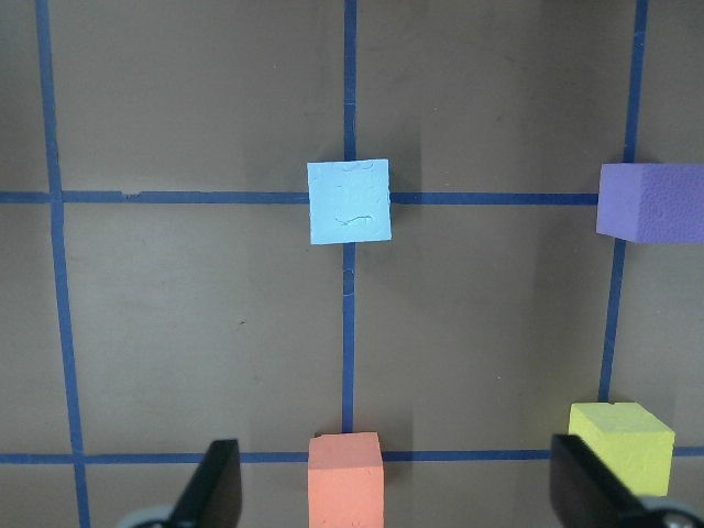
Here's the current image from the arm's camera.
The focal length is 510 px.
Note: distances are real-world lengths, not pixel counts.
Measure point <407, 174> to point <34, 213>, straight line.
31.5 cm
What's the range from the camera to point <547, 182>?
43.7 cm.
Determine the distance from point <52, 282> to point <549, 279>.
Around 43.2 cm.
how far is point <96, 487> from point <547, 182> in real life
roughly 49.4 cm
